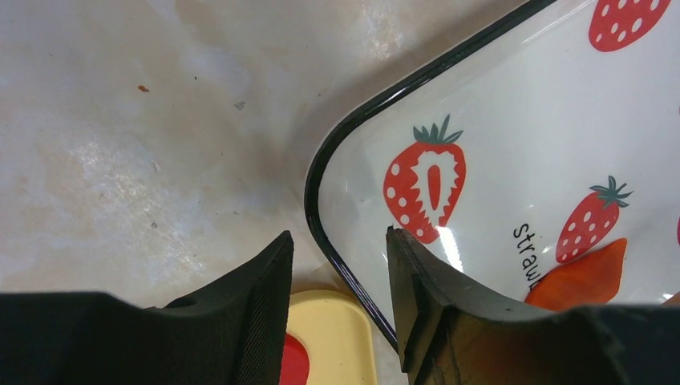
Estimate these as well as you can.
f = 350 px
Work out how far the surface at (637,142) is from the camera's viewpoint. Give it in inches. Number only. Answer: 8.4
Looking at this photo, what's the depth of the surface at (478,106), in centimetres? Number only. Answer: 16.9
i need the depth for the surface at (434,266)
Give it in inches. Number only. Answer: 4.2
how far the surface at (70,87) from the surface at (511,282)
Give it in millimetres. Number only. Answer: 256
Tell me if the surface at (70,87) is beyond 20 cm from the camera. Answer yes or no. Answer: No
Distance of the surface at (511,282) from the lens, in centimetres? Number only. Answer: 23.3
